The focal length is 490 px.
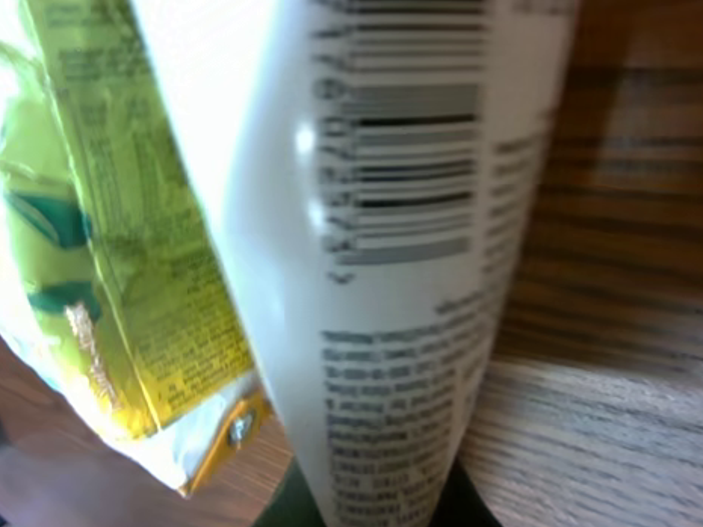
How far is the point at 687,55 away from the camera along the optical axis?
6.4 cm

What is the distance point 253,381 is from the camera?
0.127m

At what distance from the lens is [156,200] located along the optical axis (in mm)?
101

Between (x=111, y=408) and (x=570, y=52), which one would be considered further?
(x=111, y=408)

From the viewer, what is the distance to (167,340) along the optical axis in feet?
0.358

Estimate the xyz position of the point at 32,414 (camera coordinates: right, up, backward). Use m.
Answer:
(-0.195, -0.093, -0.309)

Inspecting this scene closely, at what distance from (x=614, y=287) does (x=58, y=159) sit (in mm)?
99

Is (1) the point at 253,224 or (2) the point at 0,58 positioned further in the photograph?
(2) the point at 0,58

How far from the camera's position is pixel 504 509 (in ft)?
0.389

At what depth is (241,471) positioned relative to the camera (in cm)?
18.7

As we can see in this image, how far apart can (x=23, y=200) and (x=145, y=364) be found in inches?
1.57

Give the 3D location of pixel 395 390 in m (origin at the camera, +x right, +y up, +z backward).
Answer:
(0.005, -0.016, -0.060)

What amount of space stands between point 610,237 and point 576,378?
0.099 ft

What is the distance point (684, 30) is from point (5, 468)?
20.62 inches

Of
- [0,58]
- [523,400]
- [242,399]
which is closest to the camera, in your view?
[0,58]

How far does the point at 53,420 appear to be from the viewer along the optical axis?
29.1 cm

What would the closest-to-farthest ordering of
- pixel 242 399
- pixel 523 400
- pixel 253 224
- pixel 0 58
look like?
pixel 253 224
pixel 0 58
pixel 523 400
pixel 242 399

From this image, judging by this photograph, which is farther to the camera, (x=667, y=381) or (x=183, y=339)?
(x=183, y=339)

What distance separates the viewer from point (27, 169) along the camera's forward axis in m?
0.086

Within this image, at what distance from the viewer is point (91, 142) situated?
3.48 inches

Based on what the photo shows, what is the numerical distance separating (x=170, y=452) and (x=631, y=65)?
118mm

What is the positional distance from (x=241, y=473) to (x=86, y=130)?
0.470 ft

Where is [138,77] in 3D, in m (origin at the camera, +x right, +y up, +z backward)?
(-0.038, 0.034, -0.090)
